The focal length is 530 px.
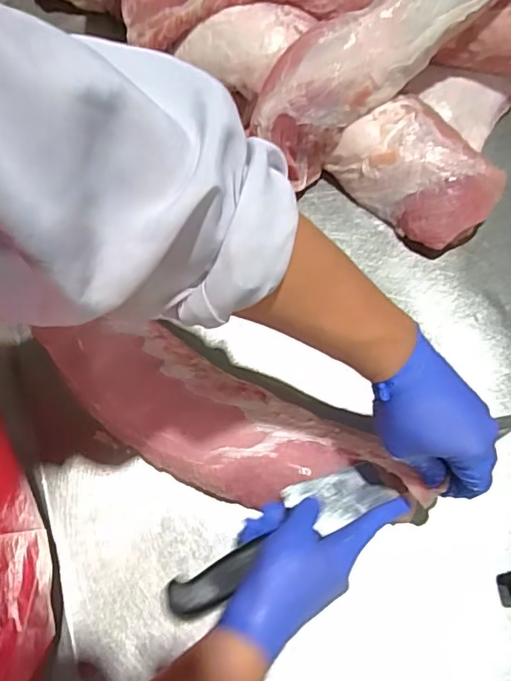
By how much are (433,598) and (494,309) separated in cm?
31.4

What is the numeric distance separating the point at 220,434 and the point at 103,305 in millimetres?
246

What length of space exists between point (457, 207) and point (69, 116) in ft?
1.540

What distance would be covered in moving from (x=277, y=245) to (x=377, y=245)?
0.368 metres

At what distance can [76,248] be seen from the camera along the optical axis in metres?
0.249

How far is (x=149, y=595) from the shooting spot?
49.2 centimetres

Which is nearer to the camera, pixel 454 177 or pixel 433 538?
pixel 433 538

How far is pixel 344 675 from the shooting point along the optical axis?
0.471 meters

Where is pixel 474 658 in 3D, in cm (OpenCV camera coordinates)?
(19.5, 28.4, 46.2)

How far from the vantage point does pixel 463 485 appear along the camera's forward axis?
0.401 m

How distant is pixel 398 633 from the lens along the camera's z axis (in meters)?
0.480

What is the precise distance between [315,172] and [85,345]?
34.2cm

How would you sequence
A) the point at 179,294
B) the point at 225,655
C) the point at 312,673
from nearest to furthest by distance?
the point at 179,294
the point at 225,655
the point at 312,673

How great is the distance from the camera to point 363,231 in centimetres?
64.1

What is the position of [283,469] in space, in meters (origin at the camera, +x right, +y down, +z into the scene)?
(0.026, 0.121, 0.489)

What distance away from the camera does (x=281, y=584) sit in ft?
1.285

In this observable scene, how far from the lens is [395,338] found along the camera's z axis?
14.21 inches

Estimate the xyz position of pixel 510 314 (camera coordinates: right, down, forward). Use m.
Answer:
(0.282, -0.028, 0.594)

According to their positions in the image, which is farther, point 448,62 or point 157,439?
point 448,62

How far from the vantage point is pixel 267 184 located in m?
0.301

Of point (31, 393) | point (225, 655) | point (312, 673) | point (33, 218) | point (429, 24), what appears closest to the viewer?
point (33, 218)

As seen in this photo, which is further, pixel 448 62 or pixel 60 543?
pixel 448 62

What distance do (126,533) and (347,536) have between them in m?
0.223
